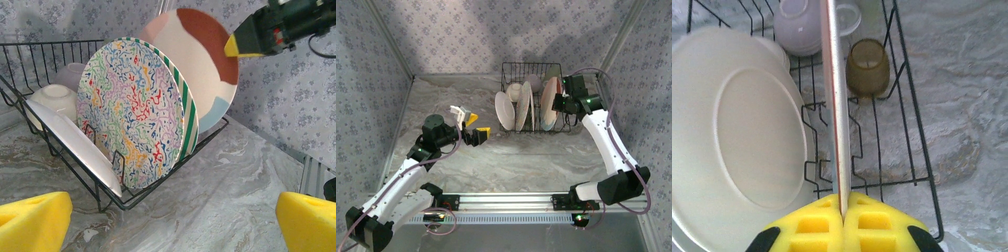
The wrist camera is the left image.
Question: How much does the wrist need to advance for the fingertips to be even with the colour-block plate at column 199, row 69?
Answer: 33.5 cm.

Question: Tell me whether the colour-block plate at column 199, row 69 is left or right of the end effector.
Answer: Right.

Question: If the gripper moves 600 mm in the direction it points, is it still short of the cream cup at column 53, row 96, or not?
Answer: No.

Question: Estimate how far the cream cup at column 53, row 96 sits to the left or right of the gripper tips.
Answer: Left by 23.5 cm.

